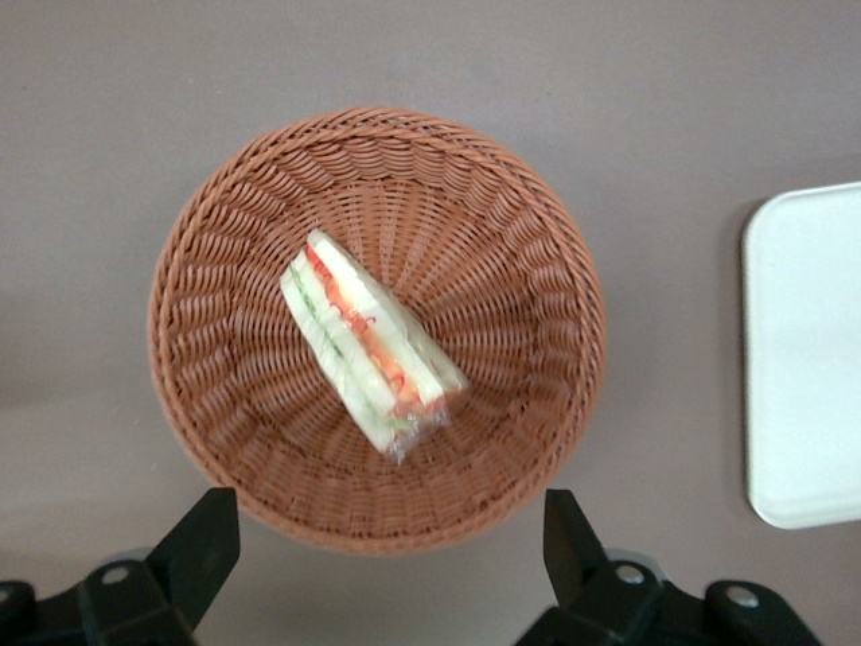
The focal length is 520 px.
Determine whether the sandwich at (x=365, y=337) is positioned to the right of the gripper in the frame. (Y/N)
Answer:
N
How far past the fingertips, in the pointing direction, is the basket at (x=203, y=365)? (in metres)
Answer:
0.197 metres
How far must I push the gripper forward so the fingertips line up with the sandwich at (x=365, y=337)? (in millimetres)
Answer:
134 millimetres
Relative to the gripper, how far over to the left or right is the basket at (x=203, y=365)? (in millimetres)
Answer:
left 145 millimetres
